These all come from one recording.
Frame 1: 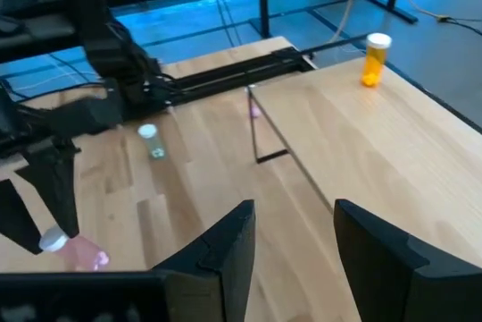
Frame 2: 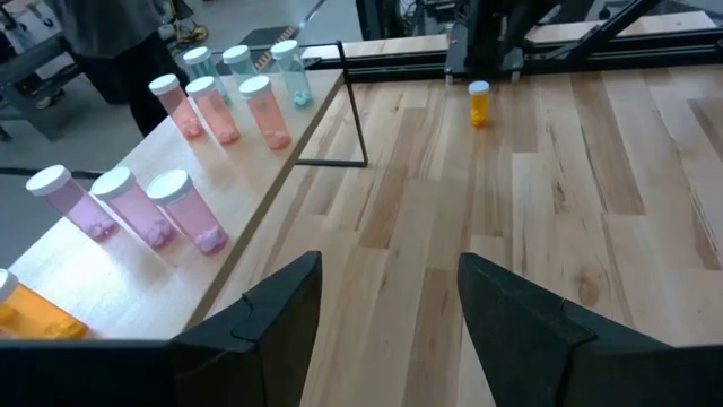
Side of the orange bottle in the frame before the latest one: right.
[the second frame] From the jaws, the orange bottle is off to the left as seen in the photo.
